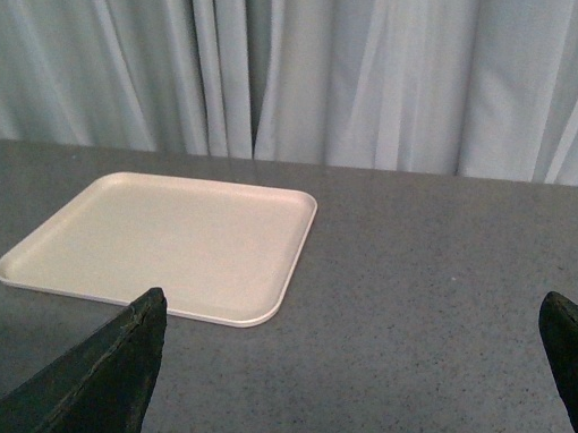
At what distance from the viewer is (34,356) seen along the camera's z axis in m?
0.40

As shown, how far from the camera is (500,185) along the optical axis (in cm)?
60.1

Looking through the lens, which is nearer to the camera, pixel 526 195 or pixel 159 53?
pixel 526 195

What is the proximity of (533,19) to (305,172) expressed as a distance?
0.34 meters

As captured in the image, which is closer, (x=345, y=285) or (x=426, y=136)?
(x=345, y=285)

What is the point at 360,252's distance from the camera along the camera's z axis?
492 millimetres

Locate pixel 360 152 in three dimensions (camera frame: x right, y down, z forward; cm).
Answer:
(10.1, -9.0, 62.7)

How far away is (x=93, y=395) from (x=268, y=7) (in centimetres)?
56.4

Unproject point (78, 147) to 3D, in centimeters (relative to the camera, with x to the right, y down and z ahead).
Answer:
(-34.7, -11.4, 76.4)

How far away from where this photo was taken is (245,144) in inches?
26.87

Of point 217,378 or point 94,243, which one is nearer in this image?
point 217,378

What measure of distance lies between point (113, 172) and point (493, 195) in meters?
0.52

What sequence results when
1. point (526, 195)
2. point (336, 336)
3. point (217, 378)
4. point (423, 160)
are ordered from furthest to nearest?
point (423, 160) > point (526, 195) > point (336, 336) > point (217, 378)

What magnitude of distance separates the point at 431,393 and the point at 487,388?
4.6cm

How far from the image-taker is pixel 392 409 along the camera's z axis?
0.34m

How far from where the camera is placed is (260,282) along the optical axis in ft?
1.50

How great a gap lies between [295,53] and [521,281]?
1.280 feet

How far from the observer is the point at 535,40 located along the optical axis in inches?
18.65

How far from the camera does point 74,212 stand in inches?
22.89

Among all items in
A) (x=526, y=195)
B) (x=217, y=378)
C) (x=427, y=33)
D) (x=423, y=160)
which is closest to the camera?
(x=217, y=378)

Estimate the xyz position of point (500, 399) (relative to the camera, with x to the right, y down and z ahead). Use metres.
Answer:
(0.161, 0.140, 0.337)

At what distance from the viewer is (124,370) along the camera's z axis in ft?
0.27

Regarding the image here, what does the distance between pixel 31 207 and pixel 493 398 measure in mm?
575
